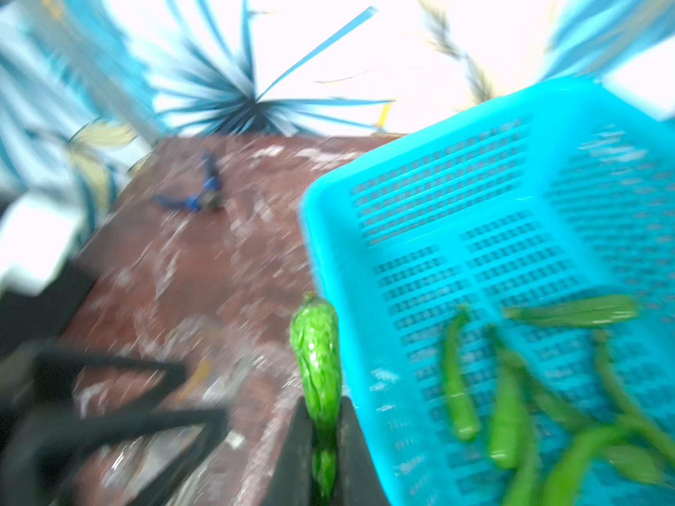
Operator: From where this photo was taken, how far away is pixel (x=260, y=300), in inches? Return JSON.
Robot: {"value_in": 13.5}
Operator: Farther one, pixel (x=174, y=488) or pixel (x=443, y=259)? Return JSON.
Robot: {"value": "pixel (x=443, y=259)"}
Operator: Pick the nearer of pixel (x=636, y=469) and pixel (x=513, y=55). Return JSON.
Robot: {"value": "pixel (x=636, y=469)"}
